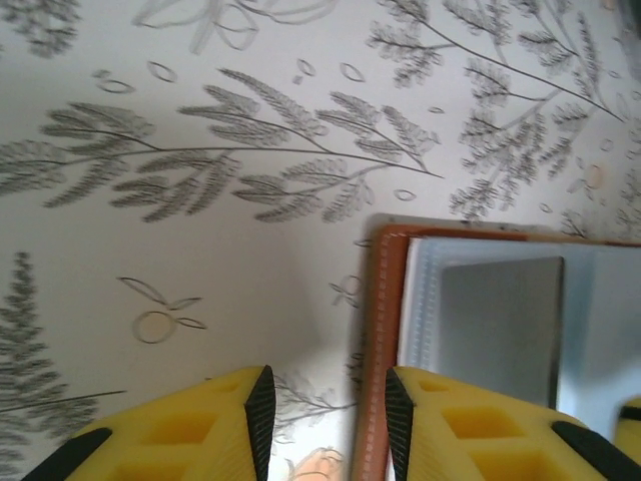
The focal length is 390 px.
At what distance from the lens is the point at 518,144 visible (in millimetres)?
131

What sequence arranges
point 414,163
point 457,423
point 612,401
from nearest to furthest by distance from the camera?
point 457,423 < point 414,163 < point 612,401

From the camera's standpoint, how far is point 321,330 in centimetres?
10.9

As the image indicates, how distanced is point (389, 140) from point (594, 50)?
0.10m

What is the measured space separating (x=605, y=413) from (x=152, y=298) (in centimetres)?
17.3

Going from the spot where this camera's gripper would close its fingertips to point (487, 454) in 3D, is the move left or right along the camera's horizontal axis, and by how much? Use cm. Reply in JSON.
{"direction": "right", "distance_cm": 2.2}

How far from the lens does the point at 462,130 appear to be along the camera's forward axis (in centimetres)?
12.1

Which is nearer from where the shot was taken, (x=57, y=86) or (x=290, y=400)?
(x=57, y=86)

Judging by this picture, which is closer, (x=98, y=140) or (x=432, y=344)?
(x=98, y=140)

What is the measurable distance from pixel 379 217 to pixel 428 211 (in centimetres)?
1.7

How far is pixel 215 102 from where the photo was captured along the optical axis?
9.2 centimetres

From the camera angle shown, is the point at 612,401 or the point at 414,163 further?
the point at 612,401

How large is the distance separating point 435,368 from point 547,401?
5.4 centimetres

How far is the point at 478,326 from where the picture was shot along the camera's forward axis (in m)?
0.12

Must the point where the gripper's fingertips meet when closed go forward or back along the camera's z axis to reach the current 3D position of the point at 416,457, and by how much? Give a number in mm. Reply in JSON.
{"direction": "back", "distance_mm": 25}

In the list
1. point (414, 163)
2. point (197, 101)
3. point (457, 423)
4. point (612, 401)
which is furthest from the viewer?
point (612, 401)

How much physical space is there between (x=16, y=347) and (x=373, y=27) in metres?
0.12

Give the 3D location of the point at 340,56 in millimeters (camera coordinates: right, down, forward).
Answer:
(4, -49, 103)

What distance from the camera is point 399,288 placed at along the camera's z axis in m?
0.11

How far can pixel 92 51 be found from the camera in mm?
81

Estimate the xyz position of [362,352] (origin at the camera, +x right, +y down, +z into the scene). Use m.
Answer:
(0.011, 0.033, 0.115)

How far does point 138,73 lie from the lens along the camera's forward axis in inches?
3.34

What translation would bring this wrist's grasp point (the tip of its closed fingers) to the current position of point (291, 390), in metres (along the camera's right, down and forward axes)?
(-0.011, 0.007, 0.014)

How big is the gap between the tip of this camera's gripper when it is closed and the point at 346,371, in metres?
0.02

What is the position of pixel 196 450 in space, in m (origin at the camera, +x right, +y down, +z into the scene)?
(-0.019, 0.031, 0.057)

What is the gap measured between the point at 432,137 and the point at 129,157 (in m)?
0.08

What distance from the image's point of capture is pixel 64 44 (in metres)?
0.08
